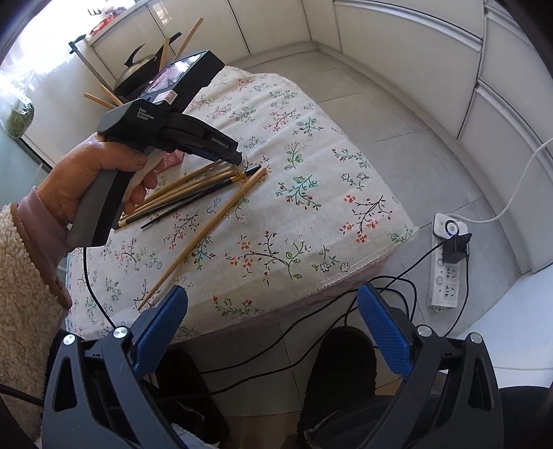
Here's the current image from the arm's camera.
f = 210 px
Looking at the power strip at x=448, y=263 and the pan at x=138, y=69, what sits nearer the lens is the power strip.
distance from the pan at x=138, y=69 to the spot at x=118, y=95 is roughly 18.1 cm
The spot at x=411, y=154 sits 50.9 cm from the camera.
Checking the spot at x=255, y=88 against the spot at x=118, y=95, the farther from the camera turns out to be the spot at x=118, y=95.
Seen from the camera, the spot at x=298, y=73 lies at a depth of 87.9 cm.
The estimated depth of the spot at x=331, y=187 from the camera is 22.2 cm.
